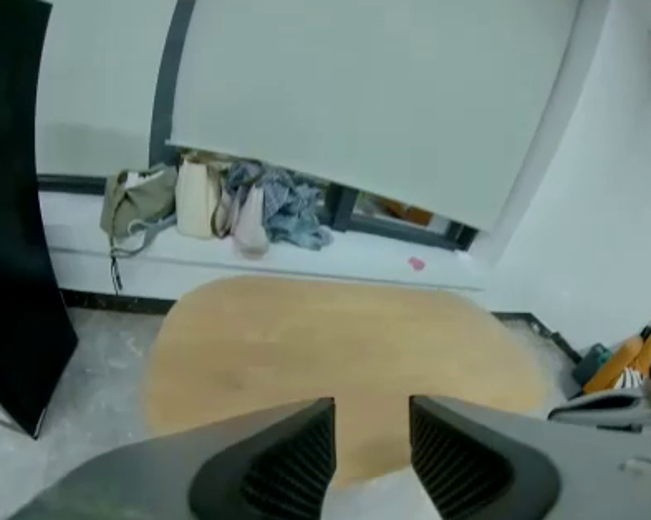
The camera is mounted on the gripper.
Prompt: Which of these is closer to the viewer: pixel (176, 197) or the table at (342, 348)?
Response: The table at (342, 348) is nearer the lens.

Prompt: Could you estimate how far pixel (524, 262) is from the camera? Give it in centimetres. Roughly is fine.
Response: Maybe 125 centimetres.

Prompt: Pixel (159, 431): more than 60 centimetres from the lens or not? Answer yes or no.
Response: no

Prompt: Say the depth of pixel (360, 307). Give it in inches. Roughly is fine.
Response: It's roughly 25 inches from the lens.

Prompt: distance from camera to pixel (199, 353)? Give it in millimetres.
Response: Close to 401 millimetres.

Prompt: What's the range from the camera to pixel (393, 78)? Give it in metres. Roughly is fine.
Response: Depth: 0.83 metres.

